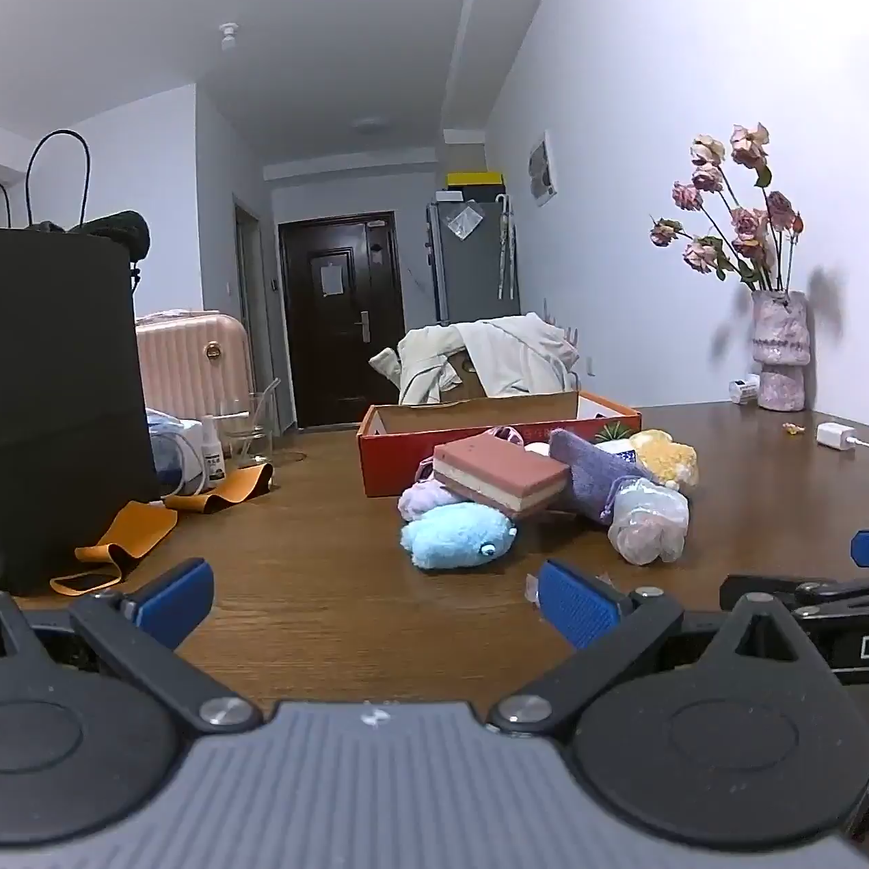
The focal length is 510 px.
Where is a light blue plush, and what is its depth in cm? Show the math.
Position in the image: (468, 534)
Edge pixels: (400, 539), (516, 531)
Size in the image = √((516 - 400)² + (539 - 531)²) = 116 px
Physical size ≈ 9.1 cm
Distance = focal length × physical size / size in the image = 510 × 9.1 / 116 = 40.0 cm
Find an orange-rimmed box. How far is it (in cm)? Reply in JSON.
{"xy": [396, 438], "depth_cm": 55.0}
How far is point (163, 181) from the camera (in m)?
2.697
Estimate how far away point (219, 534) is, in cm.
49.6
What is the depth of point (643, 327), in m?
1.576
